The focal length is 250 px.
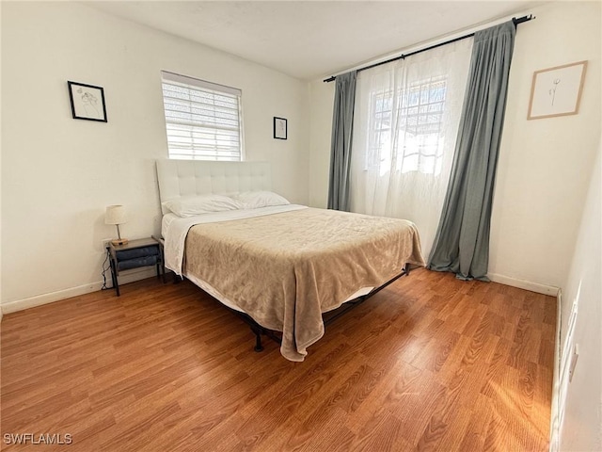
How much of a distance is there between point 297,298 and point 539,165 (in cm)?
279

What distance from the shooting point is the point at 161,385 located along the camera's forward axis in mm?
1475

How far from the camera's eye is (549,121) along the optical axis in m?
2.40

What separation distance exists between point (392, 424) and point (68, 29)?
12.6 ft

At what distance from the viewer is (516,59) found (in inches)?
98.4

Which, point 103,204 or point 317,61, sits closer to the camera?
point 103,204

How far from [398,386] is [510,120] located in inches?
110

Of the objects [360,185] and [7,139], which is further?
[360,185]

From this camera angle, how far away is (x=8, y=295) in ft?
7.25

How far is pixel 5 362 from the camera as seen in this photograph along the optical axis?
5.37ft

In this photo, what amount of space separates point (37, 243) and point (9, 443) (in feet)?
5.88

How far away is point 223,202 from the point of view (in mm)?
3033

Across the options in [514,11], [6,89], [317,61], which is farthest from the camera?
[317,61]

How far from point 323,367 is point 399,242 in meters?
1.22

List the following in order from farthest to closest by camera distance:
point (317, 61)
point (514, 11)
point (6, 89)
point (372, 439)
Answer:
point (317, 61), point (514, 11), point (6, 89), point (372, 439)

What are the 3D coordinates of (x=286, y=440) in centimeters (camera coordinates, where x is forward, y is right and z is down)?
(117, -7, 99)

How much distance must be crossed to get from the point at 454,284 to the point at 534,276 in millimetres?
767

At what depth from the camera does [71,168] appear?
7.83 ft

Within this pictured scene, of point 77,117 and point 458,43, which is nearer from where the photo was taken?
point 77,117

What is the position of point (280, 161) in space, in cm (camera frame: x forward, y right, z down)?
(418, -33, -106)

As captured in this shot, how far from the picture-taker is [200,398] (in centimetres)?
139

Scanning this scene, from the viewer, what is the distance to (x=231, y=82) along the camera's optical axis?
3.39 meters

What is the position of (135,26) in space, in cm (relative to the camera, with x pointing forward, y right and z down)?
(259, -169, -203)
